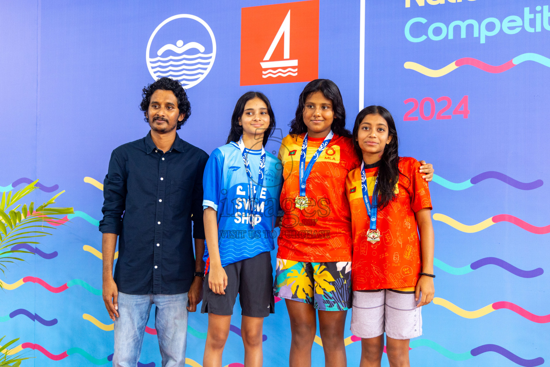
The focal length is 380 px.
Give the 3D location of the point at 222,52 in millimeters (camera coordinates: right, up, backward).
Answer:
(-367, 917, -2674)

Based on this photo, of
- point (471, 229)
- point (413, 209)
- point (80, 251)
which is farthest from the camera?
point (80, 251)

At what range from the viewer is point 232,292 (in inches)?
72.7

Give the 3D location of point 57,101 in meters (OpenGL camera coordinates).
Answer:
(-1.69, 0.64, -2.98)

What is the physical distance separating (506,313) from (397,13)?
1.90m

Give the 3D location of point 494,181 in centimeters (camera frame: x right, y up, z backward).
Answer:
(129, 1, -225)

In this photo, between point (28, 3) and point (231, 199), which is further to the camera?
point (28, 3)

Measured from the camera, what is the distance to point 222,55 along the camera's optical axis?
8.78 ft

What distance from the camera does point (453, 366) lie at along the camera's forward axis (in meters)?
2.29

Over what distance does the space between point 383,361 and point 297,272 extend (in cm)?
105

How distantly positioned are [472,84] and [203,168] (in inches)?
65.2

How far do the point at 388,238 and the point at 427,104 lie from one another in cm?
100

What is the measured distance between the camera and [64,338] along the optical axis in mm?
2900

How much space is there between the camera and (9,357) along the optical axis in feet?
9.71

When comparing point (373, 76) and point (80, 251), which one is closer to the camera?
point (373, 76)

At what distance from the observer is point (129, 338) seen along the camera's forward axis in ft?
6.44

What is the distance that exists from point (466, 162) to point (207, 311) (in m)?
1.71

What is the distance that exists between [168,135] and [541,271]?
2.24 m

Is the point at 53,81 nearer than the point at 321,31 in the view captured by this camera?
No

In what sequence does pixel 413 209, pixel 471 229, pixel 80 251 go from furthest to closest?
pixel 80 251 > pixel 471 229 > pixel 413 209

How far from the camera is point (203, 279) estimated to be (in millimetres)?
2061

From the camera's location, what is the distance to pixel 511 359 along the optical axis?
221cm

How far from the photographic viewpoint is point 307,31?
98.7 inches
